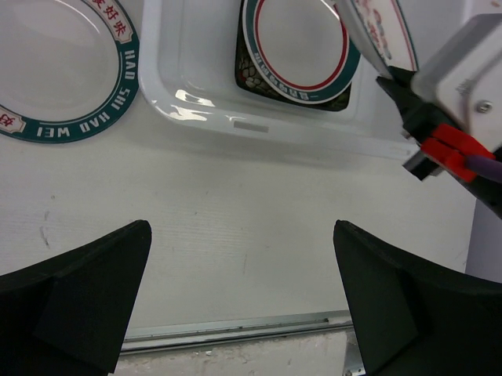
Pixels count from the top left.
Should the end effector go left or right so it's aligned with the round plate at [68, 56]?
left
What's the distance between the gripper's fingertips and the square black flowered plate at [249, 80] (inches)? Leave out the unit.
12.0
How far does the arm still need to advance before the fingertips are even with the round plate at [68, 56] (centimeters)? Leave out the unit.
25.5
